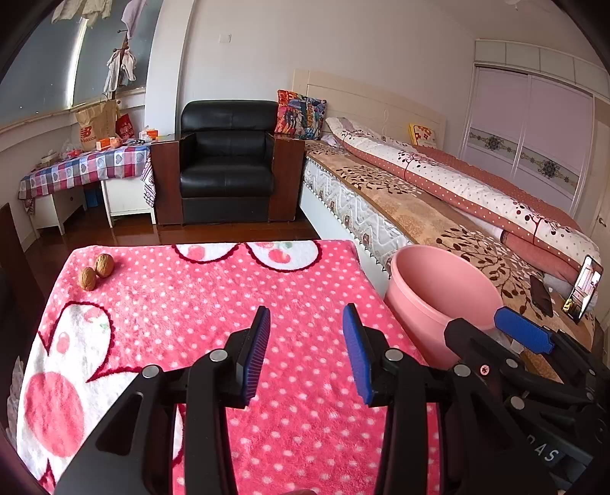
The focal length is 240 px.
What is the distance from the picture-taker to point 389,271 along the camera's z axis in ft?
2.326

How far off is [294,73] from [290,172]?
3.185 ft

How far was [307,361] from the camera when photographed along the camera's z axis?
233 mm

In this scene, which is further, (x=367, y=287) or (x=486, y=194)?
(x=486, y=194)

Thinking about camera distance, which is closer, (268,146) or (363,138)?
(363,138)

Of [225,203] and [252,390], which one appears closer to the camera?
[252,390]

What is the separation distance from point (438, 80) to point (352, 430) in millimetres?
3024

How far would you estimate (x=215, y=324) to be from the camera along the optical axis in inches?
9.96

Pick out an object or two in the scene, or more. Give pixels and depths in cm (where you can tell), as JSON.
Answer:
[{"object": "black armchair", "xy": [227, 168], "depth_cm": 128.4}, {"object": "pink bucket", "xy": [442, 301], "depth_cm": 44.6}, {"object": "checked side table", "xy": [84, 168]}, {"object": "bed", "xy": [435, 202], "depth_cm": 74.5}, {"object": "pink dotted blanket", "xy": [213, 301], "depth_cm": 28.2}]

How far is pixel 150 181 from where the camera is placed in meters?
1.093

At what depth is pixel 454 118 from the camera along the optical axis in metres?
2.108

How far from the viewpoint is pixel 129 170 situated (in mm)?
1048

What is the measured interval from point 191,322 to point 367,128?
1.744 m

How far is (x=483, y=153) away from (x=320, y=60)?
2222mm

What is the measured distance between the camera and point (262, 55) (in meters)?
1.400

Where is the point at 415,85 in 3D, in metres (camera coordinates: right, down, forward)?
(1.143, -1.731, 1.802)

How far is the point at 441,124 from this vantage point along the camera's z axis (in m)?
2.071

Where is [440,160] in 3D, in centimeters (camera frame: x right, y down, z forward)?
(106.2, -71.5, 153.5)
